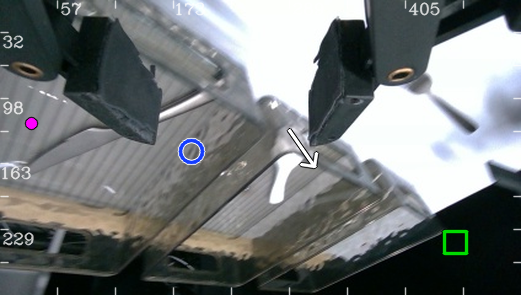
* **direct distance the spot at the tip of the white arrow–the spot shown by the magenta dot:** 11.6 inches
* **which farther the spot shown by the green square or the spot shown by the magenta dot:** the spot shown by the green square
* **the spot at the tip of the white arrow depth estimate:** 13.6 inches
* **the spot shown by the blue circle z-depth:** 10.3 inches
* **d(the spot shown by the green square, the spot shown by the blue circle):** 47.0 inches
